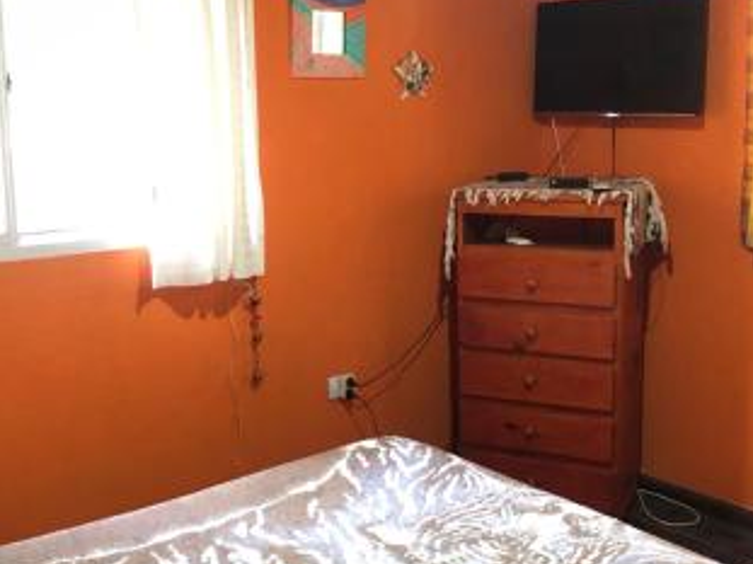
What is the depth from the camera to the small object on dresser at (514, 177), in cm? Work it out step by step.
Edge pixels: (492, 176), (530, 176)
Actual span parallel to the image plane ≈ 15.6 cm
Span in the image = 530 - 492 = 38 px
Focal length ≈ 930 px
Distance from the camera = focal length · actual span / span in the image = 930 · 15.6 / 38 = 381.8 cm
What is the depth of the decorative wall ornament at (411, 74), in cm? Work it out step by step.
Edge pixels: (413, 50), (413, 97)
Actual span parallel to the image plane ≈ 18.6 cm
Span in the image = 97 - 50 = 47 px
Distance from the camera = focal length · actual span / span in the image = 930 · 18.6 / 47 = 368.0 cm
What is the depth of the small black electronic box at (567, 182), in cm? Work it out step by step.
Edge pixels: (548, 182), (592, 182)
Actual span parallel to the image plane ≈ 16.0 cm
Span in the image = 592 - 548 = 44 px
Distance from the camera = focal length · actual span / span in the image = 930 · 16.0 / 44 = 338.2 cm
